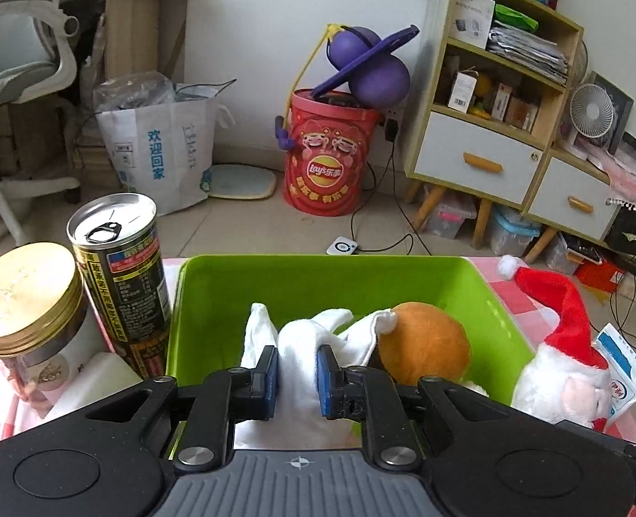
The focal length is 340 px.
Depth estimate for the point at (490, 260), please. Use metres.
About 0.437 m
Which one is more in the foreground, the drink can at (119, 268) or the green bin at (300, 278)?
The drink can
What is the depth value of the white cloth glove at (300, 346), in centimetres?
About 14.0 cm
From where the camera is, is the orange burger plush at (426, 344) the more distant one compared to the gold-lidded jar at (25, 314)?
Yes
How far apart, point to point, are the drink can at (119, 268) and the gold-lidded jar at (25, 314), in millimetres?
About 59 mm
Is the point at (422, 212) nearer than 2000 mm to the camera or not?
Yes
